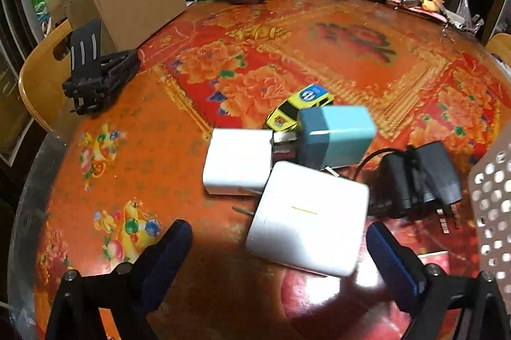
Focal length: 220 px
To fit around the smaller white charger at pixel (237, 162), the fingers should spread 0.042 metres.
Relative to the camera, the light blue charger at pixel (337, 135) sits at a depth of 0.123 metres.
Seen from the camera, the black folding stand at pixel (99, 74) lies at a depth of 0.175 metres.
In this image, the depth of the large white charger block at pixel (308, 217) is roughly 0.108 metres.
